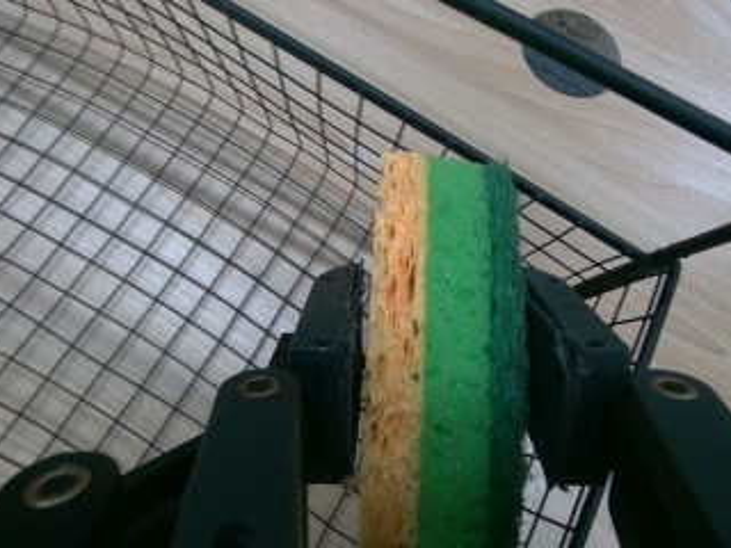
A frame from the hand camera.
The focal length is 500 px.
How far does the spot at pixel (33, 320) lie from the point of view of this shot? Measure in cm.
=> approximately 17.1 centimetres
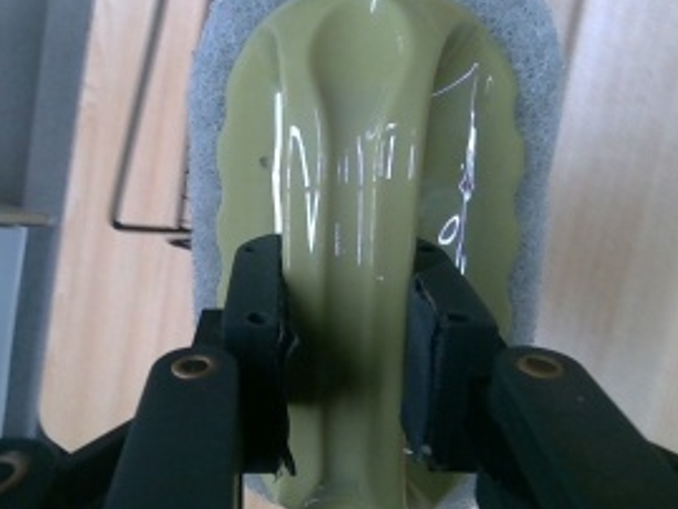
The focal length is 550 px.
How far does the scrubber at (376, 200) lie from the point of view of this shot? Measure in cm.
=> approximately 8.1 centimetres
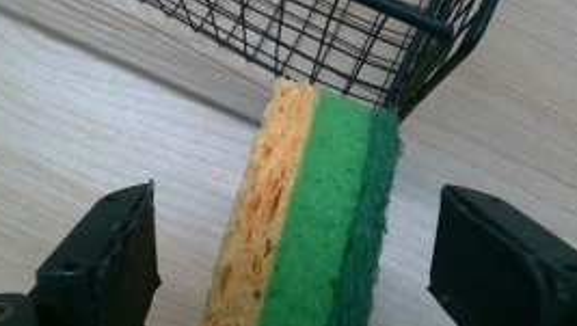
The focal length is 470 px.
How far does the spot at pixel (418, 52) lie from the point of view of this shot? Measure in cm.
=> approximately 19.1 centimetres
